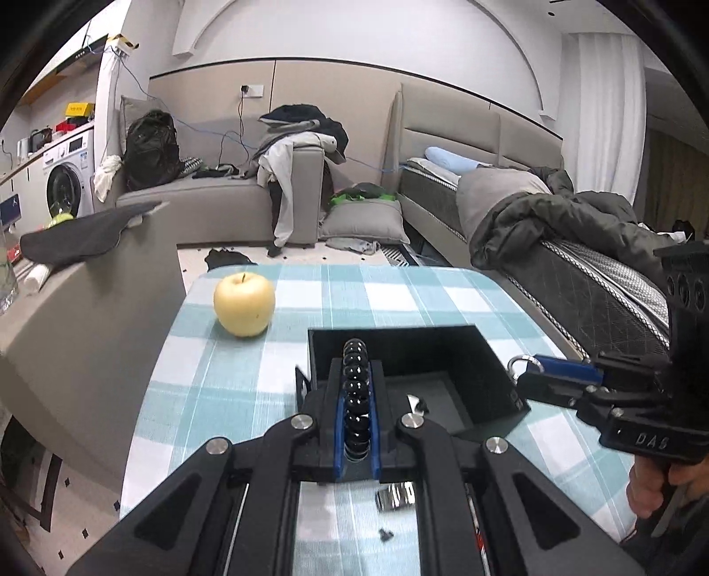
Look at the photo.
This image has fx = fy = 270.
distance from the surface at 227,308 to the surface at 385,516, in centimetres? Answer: Roughly 25.0 cm.
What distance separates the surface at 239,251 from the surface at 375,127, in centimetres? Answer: 126.1 cm or so.
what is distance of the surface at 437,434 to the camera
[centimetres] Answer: Roughly 7.1 cm.
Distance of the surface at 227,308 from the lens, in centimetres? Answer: 27.1 cm or so.
